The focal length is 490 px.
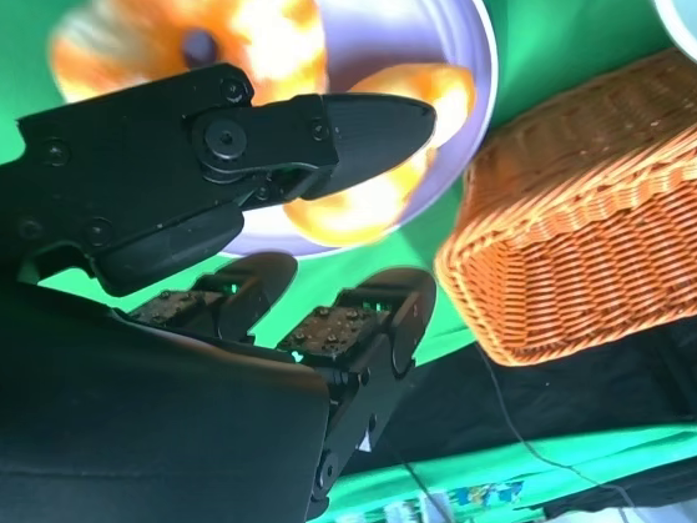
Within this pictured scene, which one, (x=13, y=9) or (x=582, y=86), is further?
(x=582, y=86)

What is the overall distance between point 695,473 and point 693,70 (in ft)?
3.03

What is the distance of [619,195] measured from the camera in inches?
12.91

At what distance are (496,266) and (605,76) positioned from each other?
0.13 meters

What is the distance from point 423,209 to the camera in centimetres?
29.5

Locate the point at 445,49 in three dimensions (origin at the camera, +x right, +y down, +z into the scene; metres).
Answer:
(0.046, -0.100, 0.229)

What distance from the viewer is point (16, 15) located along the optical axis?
7.44 inches

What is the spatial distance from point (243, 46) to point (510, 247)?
9.86 inches

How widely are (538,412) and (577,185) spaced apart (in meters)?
0.58

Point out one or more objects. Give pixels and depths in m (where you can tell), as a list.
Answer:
- bread (363, 199)
- plate (405, 19): 0.217 m

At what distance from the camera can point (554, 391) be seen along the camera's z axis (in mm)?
711

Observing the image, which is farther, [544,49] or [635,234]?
[635,234]

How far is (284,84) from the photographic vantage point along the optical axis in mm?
194

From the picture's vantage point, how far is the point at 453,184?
0.31 m

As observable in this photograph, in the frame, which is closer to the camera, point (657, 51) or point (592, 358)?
point (657, 51)

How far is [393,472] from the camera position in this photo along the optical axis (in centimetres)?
74.8

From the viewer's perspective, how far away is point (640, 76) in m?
0.24

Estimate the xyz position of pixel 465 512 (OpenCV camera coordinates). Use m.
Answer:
(0.201, 0.430, 0.826)
